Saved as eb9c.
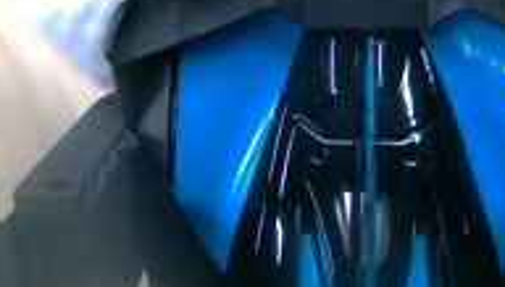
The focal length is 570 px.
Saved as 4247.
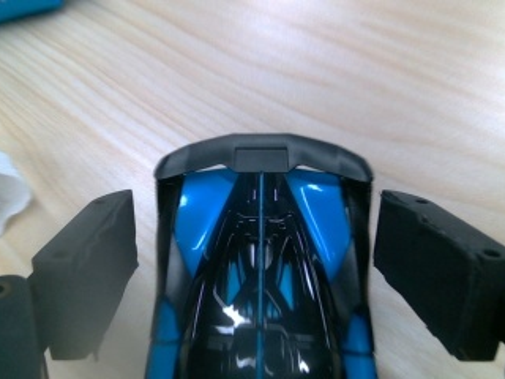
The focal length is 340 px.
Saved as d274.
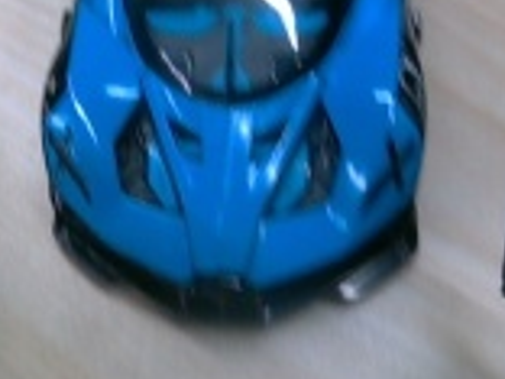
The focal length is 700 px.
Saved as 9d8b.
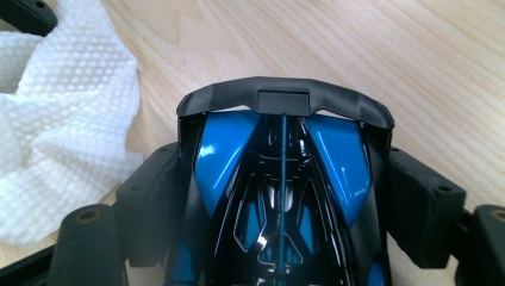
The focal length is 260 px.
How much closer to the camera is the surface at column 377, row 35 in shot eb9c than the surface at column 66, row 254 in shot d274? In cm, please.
6.2 cm

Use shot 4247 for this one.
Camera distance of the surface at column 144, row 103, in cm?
about 16.5 cm

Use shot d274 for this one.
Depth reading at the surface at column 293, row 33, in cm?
about 12.7 cm

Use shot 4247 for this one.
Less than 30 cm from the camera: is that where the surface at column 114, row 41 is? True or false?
true

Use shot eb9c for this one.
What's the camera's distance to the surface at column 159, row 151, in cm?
about 7.8 cm

